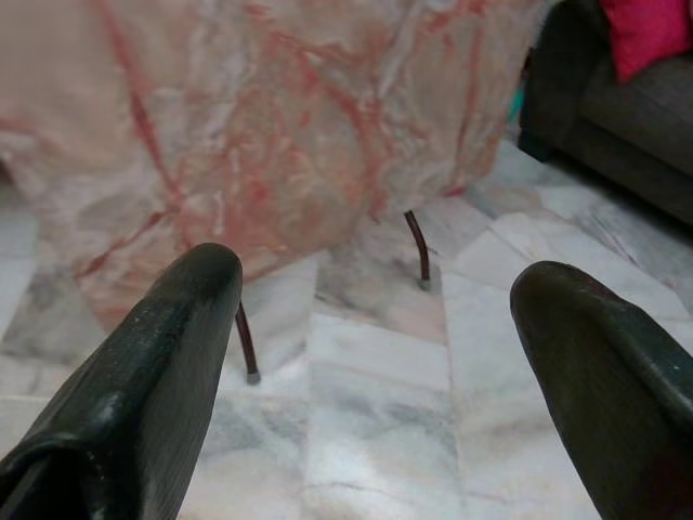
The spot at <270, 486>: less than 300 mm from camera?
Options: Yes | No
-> No
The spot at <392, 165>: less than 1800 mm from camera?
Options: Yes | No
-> Yes
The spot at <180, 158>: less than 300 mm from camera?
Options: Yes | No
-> No
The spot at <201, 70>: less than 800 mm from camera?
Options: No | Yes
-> Yes
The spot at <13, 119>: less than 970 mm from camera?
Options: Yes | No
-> Yes
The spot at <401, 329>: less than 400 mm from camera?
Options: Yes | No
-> No
